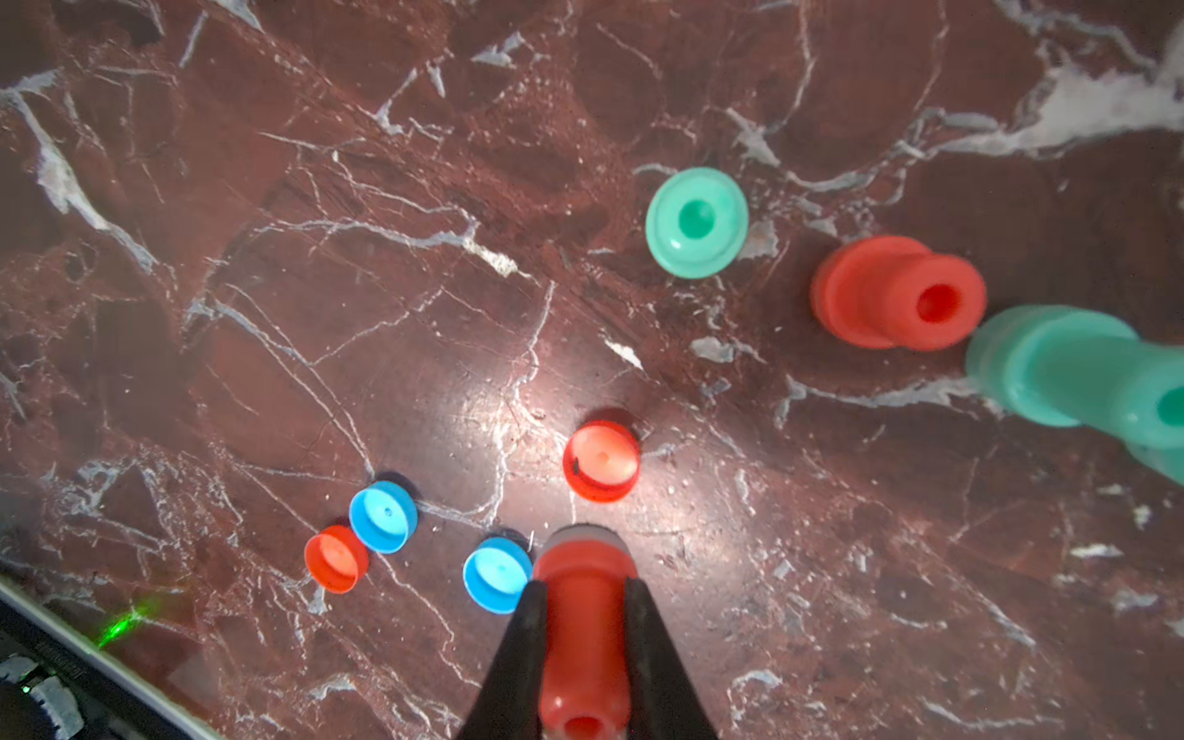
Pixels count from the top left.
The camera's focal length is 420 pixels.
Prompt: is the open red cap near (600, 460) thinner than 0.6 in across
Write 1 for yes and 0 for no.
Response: 0

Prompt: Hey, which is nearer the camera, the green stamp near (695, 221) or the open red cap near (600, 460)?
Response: green stamp

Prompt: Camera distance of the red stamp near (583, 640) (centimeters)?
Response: 7.7

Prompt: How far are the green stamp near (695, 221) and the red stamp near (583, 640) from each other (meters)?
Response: 0.081

